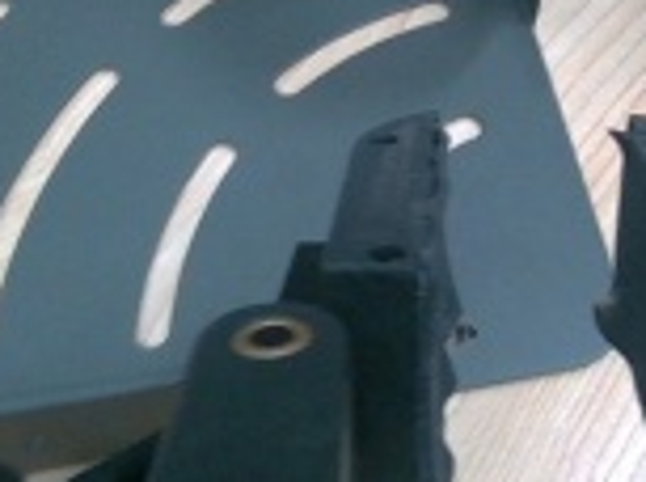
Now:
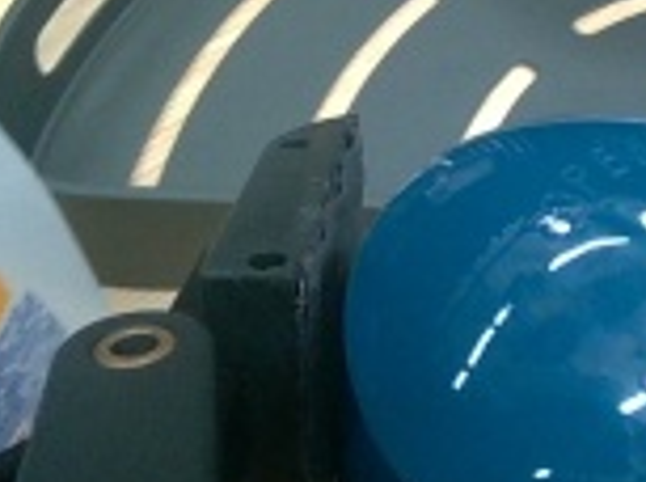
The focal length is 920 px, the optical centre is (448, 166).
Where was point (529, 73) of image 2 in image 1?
[228, 155]
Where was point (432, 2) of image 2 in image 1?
[111, 83]
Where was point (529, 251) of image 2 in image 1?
out of view
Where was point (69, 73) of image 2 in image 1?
out of view
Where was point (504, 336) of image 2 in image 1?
out of view
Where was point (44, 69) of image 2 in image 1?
out of view
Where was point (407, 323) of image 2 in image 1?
out of view
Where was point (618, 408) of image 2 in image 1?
out of view
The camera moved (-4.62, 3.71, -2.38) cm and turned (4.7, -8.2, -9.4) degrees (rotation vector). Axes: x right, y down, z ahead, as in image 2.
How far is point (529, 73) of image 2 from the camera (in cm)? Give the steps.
Same point in image 1: (228, 155)
Lens distortion: small
Without the rotation = (228, 155) rotated by (-4.7, 8.2, 9.4) degrees = (361, 205)
Parallax in x = 361 - 529 = -168 px
Pixels from centre = 361 - 448 = -87 px
Depth = (focal length * move right - pixels from centre * move ahead) / parallax = (920 * (-4.62) - (-87) * (-2.38)) / (-168) = (-4250.4 - 207.06) / (-168) = -4457.46 / (-168) = 26.5 cm
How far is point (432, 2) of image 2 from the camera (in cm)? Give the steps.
Same point in image 1: (111, 83)
Lens distortion: small
Without the rotation = (111, 83) rotated by (-4.7, 8.2, 9.4) degrees = (266, 119)
Parallax in x = 266 - 432 = -166 px
Pixels from centre = 266 - 448 = -182 px
Depth = (focal length * move right - pixels from centre * move ahead) / parallax = (920 * (-4.62) - (-182) * (-2.38)) / (-166) = (-4250.4 - 433.16) / (-166) = -4683.56 / (-166) = 28.2 cm
